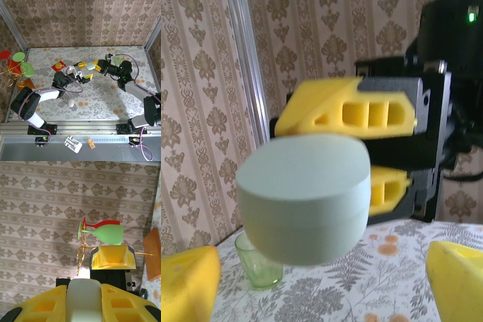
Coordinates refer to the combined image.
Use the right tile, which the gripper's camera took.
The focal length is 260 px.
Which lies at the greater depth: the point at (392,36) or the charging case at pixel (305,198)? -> Of the two, the point at (392,36) and the charging case at pixel (305,198), the farther is the point at (392,36).
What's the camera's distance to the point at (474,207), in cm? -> The point at (474,207) lies at roughly 62.7 centimeters from the camera.
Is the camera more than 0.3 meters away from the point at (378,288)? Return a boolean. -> true
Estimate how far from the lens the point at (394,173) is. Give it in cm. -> In camera coordinates, the point at (394,173) has a depth of 13.0 centimeters.
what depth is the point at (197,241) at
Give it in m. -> Relative to the camera, the point at (197,241) sits at a depth of 0.604 meters.
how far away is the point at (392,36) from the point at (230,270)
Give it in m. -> The point at (230,270) and the point at (392,36) are 0.624 meters apart.
